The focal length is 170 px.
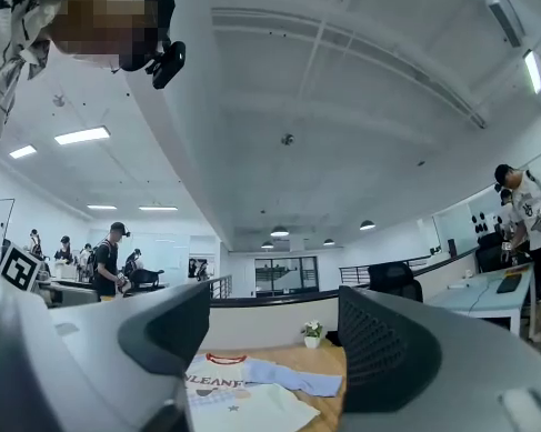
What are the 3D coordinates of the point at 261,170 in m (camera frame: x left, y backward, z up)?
(0.217, -3.981, 1.107)

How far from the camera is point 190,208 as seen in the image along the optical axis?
537.9 centimetres

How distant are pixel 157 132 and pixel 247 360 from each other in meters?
1.574

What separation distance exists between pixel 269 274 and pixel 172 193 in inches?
195.38

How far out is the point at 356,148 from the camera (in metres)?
3.325

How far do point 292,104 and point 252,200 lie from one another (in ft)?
10.913

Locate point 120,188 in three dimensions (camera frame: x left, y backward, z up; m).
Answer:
(4.903, -4.377, 0.837)

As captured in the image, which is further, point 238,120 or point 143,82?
point 238,120

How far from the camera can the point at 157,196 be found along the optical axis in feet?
15.902

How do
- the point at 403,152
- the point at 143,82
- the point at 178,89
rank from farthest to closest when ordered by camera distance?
1. the point at 403,152
2. the point at 178,89
3. the point at 143,82

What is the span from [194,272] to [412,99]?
6.998m

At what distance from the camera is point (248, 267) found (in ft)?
23.238

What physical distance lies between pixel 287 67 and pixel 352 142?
82.91 inches

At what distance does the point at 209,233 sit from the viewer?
553.3 centimetres

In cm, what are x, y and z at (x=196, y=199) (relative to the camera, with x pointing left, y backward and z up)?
(108.9, -233.2, 23.6)

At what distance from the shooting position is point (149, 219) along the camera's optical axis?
204.51 inches

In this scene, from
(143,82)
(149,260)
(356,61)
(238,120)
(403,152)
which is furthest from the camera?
(149,260)

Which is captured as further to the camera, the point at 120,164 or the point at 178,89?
the point at 120,164

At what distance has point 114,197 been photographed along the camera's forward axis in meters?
4.575

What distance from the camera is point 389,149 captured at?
3.301m

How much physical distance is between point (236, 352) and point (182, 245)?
17.180ft

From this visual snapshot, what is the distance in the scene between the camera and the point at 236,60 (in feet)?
5.453

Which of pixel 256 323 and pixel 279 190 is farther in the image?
pixel 279 190
